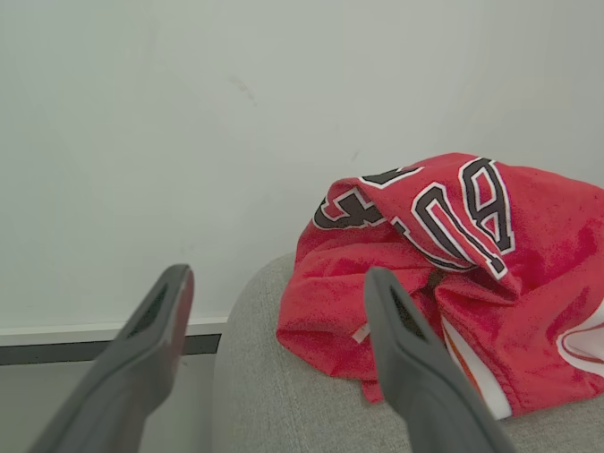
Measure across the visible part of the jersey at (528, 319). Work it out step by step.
Actual size ≈ 13.2 cm
Endpoints: (516, 414), (547, 172)
Size in the image = √((547 - 516)² + (414 - 172)²) = 244 px
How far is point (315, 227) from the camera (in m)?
0.31
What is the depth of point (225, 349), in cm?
36.9
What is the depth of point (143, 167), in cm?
55.9
